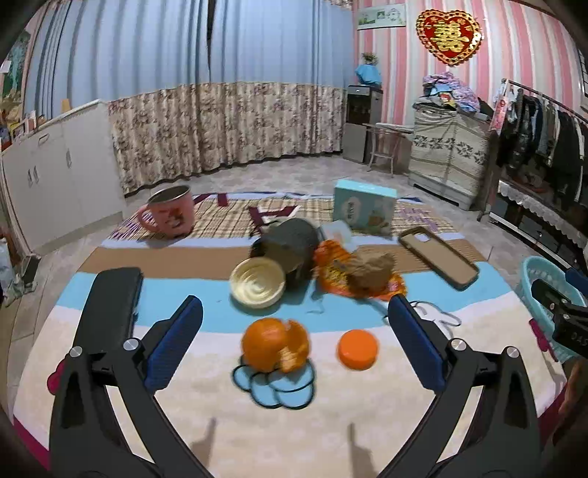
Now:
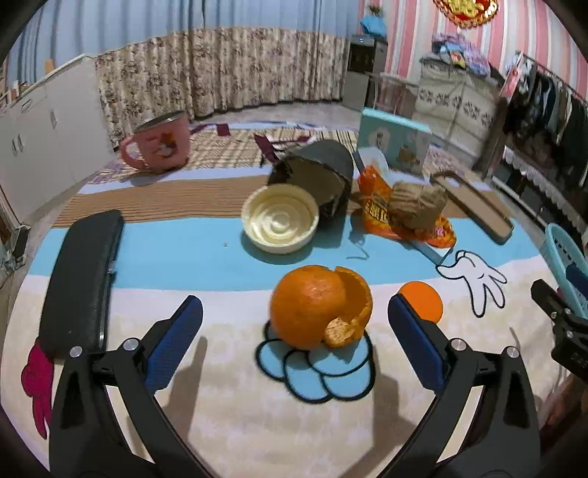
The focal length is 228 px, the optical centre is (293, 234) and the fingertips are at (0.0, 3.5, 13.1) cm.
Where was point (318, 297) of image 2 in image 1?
[267, 337]
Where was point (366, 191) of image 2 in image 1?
[321, 262]
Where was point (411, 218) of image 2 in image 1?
[360, 280]
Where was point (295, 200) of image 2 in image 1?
[269, 269]
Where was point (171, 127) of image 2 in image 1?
[178, 203]
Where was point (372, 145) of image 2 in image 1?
[342, 214]
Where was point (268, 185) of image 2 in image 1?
[250, 258]
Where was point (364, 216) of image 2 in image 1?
[325, 279]
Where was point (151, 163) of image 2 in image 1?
[163, 230]
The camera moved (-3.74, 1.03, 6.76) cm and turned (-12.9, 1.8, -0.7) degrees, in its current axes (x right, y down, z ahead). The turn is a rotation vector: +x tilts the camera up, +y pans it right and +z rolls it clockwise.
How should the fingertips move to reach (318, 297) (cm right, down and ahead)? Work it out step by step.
In image 1: (267, 337)
Lens distortion: small
Without the rotation = (267, 337) rotated by (12.9, -1.8, 0.7) degrees = (261, 280)
Parallax in x = 261 - 318 = -57 px
Pixels from centre = 261 - 293 = -32 px
Depth = (focal length * move right - pixels from centre * move ahead) / parallax = (228 * (-3.74) - (-32) * 6.76) / (-57) = (-852.72 - (-216.32)) / (-57) = -636.4 / (-57) = 11.2 cm
Right of the camera = (x - centre x) * depth / focal length = (318 - 293) * 11.2 / 228 = 1.2 cm
Down from the camera = (y - centre y) * depth / focal length = (297 - 234) * 11.2 / 228 = 3.1 cm
Offset = (right, down, depth) - fingertips = (1.2, 3.1, 11.2) - (0.0, 3.5, 13.1) = (1.2, -0.4, -1.9) cm
Would the fingertips close on that exact spot? yes
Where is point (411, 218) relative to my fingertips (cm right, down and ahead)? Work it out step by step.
In image 1: (360, 280)
Lens distortion: too large to triangulate
Depth: about 18.2 cm
Right of the camera: about 10.4 cm
Down from the camera: about -1.4 cm
Offset = (right, down, depth) - fingertips = (10.4, -1.4, 18.2) - (0.0, 3.5, 13.1) = (10.4, -4.9, 5.1) cm
Would the fingertips close on that exact spot? no
